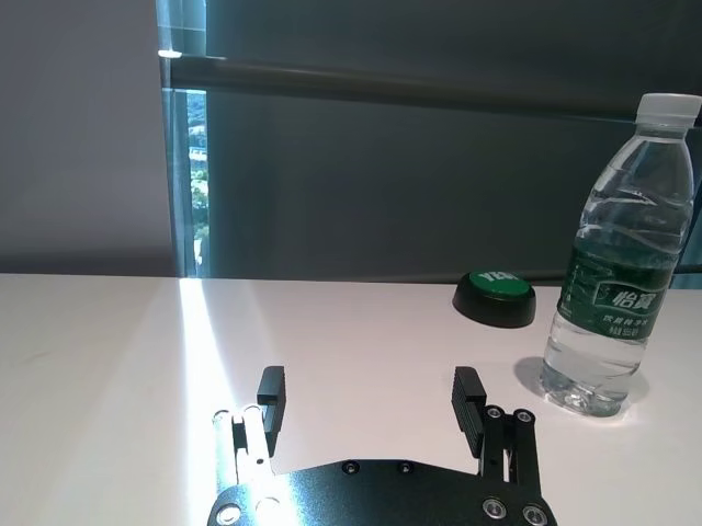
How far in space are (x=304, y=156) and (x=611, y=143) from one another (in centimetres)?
77.3

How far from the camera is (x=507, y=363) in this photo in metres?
0.380

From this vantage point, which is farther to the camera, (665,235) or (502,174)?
(502,174)

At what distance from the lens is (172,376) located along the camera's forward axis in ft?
1.078

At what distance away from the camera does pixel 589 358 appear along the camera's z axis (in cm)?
30.2

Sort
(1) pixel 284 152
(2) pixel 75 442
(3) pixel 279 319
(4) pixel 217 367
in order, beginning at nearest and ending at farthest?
(2) pixel 75 442 → (4) pixel 217 367 → (3) pixel 279 319 → (1) pixel 284 152

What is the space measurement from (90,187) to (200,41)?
1.581 feet

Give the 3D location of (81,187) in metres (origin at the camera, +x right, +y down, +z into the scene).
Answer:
(-0.302, -0.085, 0.484)

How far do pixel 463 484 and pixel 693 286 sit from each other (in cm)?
151.2

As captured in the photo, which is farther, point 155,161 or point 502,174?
point 502,174

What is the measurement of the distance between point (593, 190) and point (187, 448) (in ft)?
1.051

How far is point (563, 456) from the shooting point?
0.920 ft

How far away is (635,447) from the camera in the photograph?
0.961 feet

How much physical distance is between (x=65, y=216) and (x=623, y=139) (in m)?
1.203

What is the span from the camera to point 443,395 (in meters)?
0.332

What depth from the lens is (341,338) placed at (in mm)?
399

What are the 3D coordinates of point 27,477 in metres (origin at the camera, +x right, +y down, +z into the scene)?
(-0.177, 0.119, 0.236)

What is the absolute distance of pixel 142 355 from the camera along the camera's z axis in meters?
0.350

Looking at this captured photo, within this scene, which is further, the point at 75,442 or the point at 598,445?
the point at 598,445

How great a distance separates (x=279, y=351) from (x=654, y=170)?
0.303m

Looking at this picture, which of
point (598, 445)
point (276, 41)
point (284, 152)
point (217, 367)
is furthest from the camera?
point (284, 152)

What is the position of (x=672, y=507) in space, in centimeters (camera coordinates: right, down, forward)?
(19.0, 14.4, 25.0)

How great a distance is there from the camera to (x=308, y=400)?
0.315m
